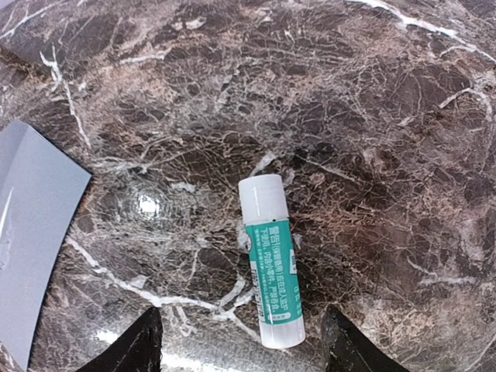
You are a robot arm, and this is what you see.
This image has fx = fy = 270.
Operator: Distance from the end of the fingers to the glue stick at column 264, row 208, please. I need it in centimeters. Digits only.
Robot: 5.4
